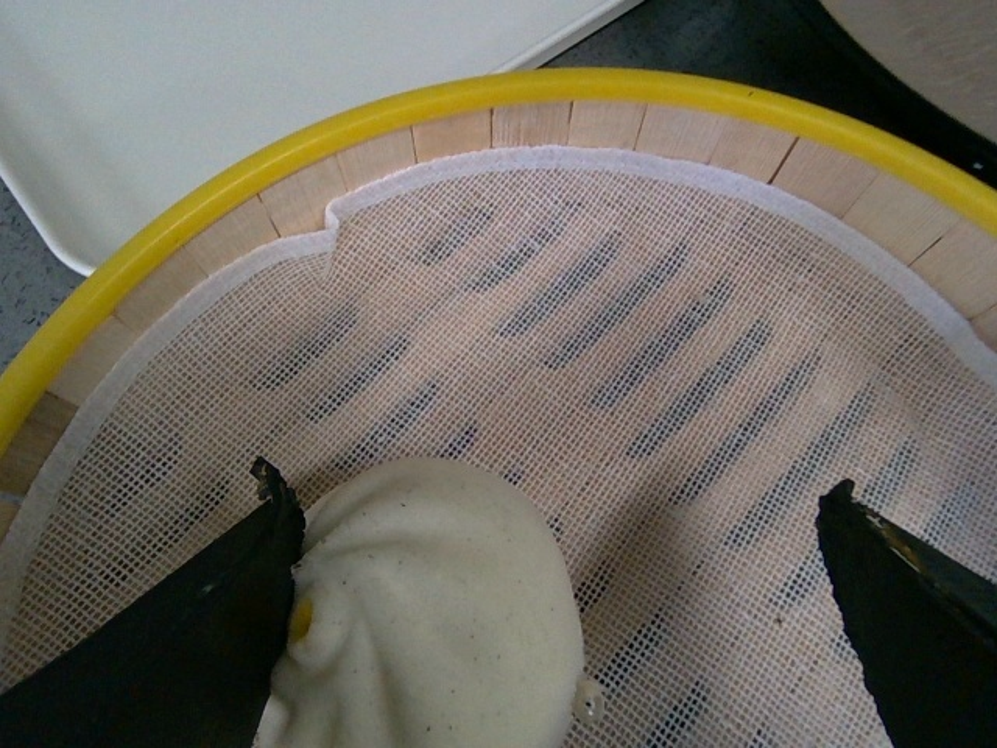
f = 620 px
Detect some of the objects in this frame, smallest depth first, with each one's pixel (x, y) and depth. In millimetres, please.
bamboo steamer basket: [935, 218], 122 mm
white mesh steamer cloth: [675, 362], 139 mm
white plastic tray: [112, 111], 205 mm

